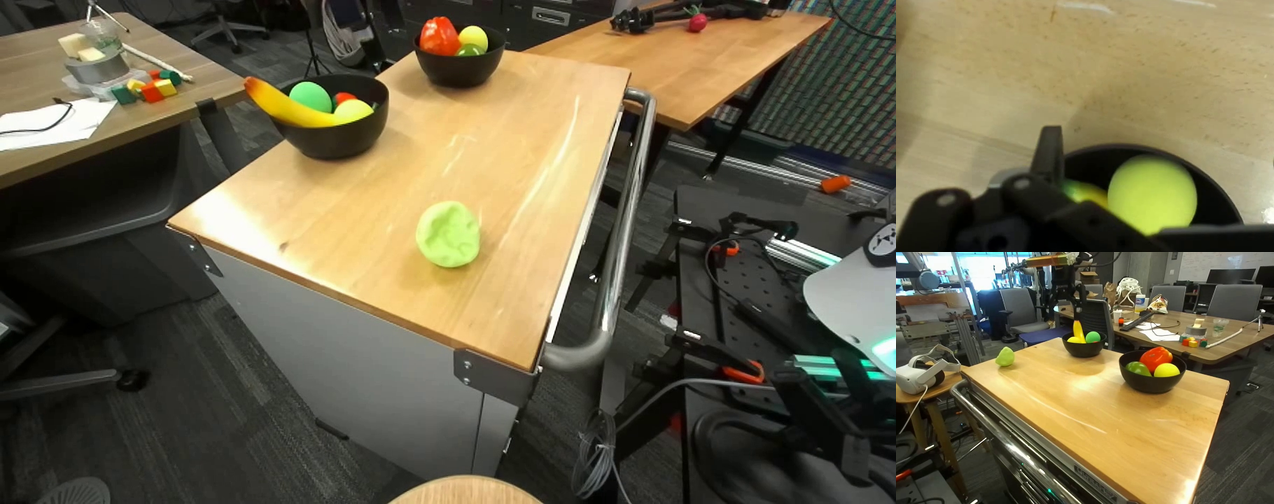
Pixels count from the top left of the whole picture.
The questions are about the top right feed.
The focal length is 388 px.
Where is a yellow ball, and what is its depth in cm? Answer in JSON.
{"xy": [1154, 195], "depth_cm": 25.4}
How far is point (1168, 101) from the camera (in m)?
0.295
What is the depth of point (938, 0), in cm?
30.0
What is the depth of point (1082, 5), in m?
0.292
